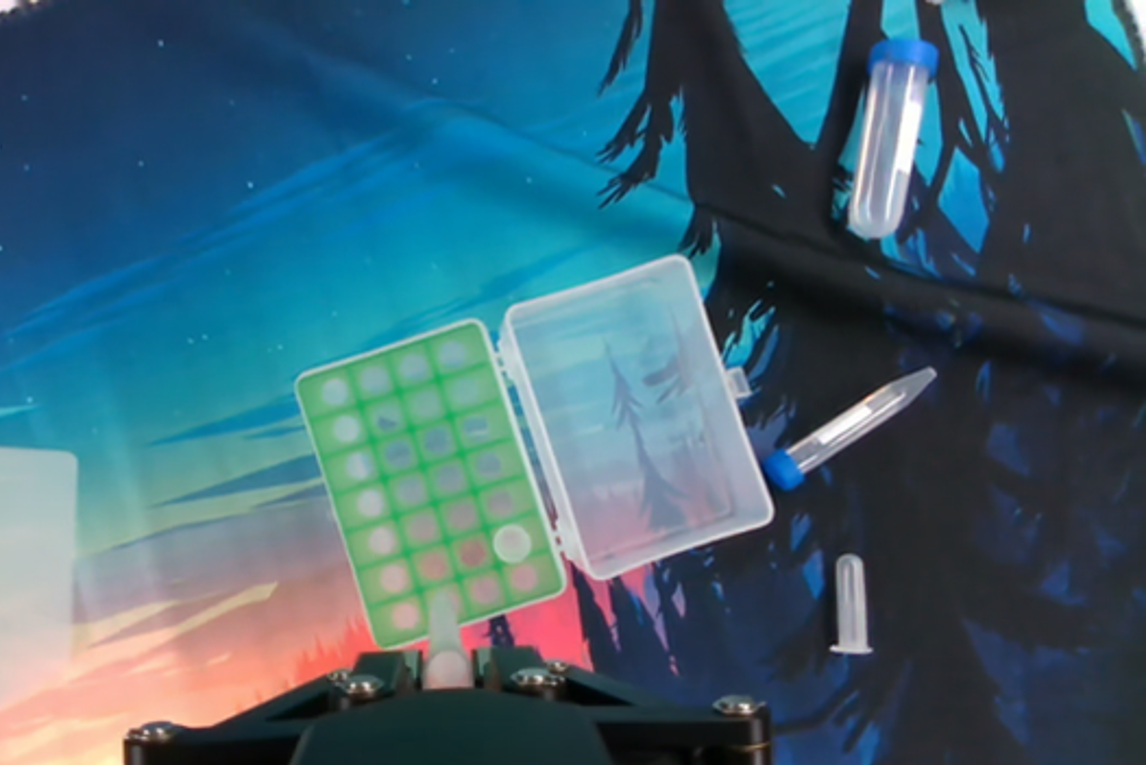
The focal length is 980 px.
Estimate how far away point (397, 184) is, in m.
0.559
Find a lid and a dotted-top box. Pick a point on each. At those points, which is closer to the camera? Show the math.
Lid: pixel (611, 358), depth: about 55.3 cm
Dotted-top box: pixel (408, 410), depth: about 42.2 cm
Compare the depths: 42.2 < 55.3
Closer to the camera: dotted-top box
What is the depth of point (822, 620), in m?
0.546
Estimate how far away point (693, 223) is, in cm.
53.6
